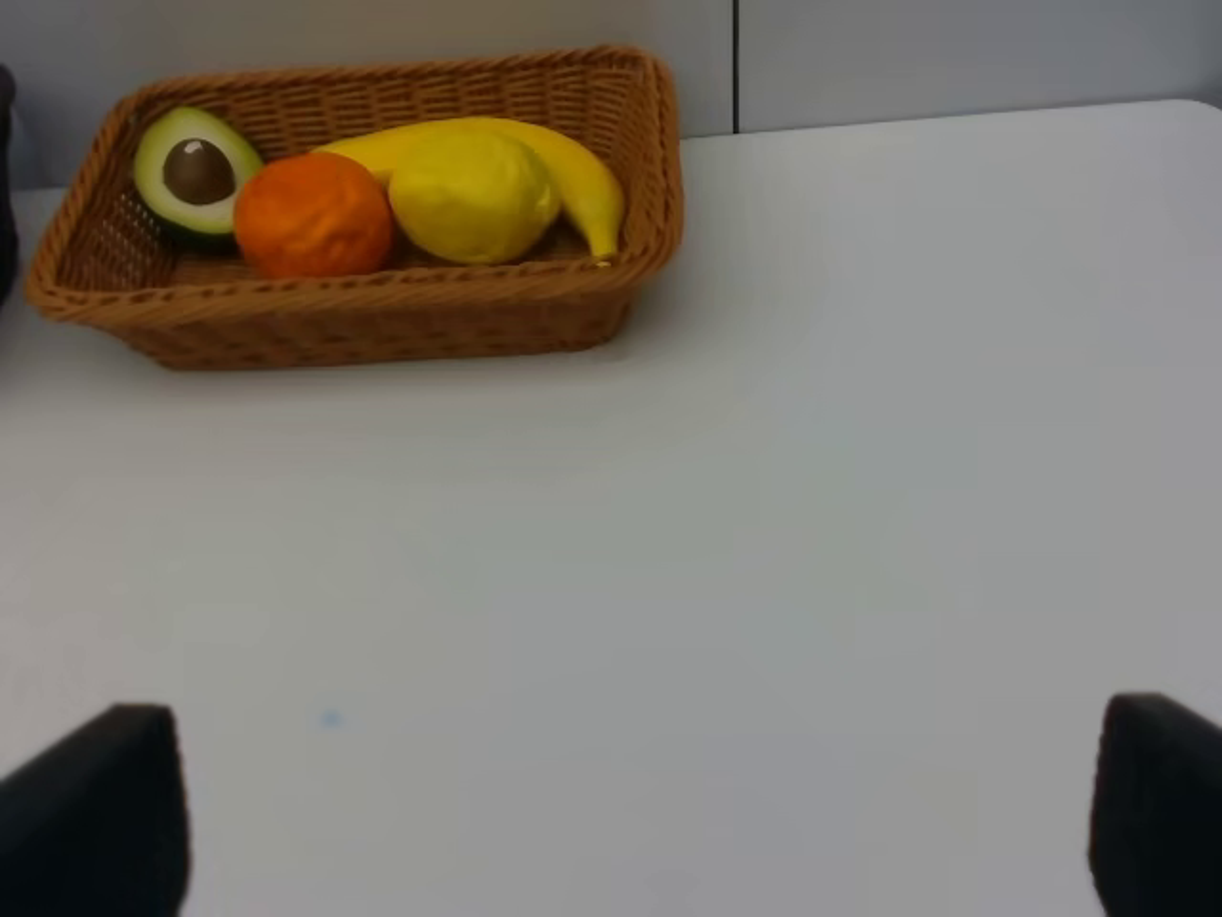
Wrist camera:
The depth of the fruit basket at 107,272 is 563 millimetres.
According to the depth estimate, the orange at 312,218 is 538 millimetres from the camera.
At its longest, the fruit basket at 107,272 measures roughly 295 millimetres.
